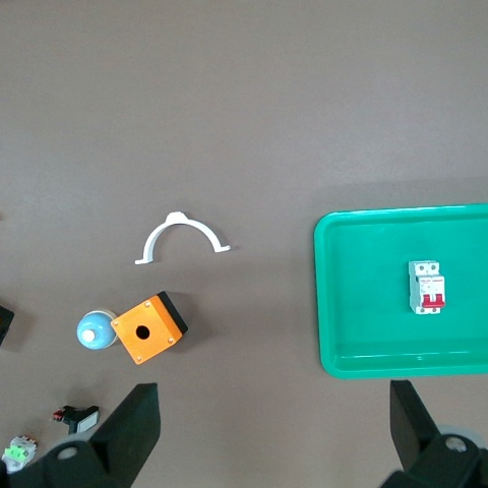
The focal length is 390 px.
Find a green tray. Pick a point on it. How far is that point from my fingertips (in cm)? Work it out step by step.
Where the fingertips would meet: at (274, 388), depth: about 16.4 cm
Green tray: at (482, 243), depth: about 60.9 cm
Forward = object depth - fingertip depth = 60.9 - 16.4 = 44.5 cm
Right of the fingertips: about 29.4 cm
Down from the fingertips: about -6.3 cm
Total distance = sqrt(forward^2 + right^2 + down^2) = sqrt(44.5^2 + 29.4^2 + (-6.3)^2) = 53.7 cm
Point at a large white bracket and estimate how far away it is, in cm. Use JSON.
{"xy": [177, 218], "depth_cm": 61.7}
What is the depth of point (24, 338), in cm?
66.6
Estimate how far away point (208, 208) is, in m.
0.624
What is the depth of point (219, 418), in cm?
66.8
